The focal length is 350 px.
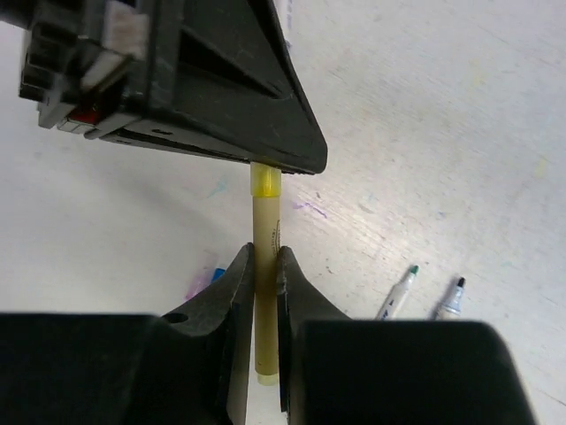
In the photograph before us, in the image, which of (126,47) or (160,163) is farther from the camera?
(160,163)

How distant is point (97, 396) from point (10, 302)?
30.6cm

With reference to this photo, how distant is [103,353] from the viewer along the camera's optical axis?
0.032m

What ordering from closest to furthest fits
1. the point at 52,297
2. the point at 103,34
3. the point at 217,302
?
the point at 103,34
the point at 217,302
the point at 52,297

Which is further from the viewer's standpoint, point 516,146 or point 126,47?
point 516,146

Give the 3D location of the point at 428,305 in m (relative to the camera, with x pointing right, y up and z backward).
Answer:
(0.109, -0.066, -0.260)

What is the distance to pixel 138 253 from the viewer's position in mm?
264

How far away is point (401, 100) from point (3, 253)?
332 millimetres

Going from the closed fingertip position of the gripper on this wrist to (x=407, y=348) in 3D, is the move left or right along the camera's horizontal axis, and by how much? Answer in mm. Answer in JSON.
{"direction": "right", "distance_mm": 18}

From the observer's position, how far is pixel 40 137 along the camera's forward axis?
27.1cm

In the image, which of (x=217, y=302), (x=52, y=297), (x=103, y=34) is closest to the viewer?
(x=103, y=34)

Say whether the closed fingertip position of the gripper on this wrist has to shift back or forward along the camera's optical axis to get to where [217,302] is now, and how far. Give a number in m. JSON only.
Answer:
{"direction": "back", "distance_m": 0.062}

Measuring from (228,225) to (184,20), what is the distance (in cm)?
18.7

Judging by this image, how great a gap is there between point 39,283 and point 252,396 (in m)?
0.184

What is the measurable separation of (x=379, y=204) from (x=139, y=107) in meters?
0.218

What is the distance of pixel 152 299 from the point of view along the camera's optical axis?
0.859 ft

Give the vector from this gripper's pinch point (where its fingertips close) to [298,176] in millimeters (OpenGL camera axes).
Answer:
(18, 48, -118)

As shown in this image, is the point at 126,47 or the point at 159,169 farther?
the point at 159,169

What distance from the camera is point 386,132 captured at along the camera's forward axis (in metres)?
0.269

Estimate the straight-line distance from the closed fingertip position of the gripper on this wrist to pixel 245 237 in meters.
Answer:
0.117

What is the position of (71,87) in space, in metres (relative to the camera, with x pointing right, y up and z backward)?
(-0.044, 0.027, -0.072)

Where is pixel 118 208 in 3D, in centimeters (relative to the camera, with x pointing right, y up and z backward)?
(-12.7, 0.7, -26.7)

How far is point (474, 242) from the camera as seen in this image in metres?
0.263

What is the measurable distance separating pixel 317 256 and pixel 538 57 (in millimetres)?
236

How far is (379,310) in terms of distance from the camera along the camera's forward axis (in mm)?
260

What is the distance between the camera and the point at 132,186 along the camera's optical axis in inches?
10.54

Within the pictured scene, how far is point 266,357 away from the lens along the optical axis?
148mm
